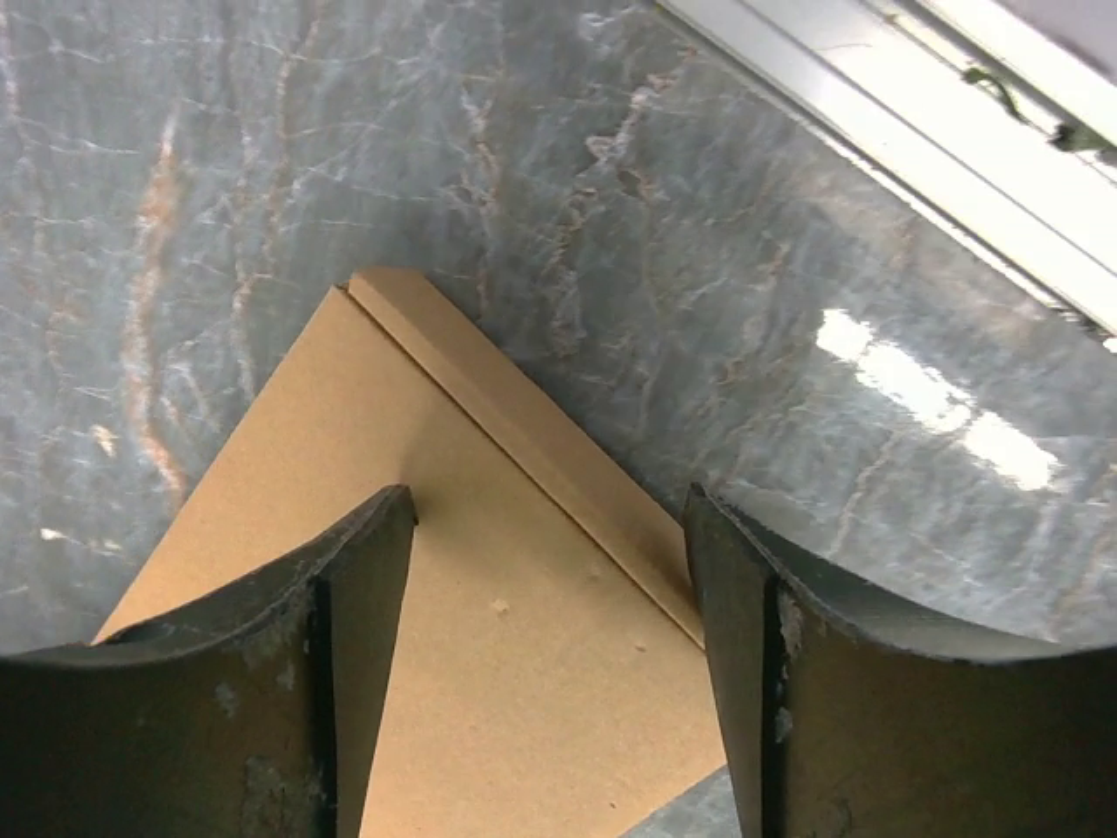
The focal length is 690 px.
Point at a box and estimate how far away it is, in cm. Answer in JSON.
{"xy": [548, 711], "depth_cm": 16.6}
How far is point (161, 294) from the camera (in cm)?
19.4
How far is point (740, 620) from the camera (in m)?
0.109
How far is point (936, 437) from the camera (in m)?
0.160
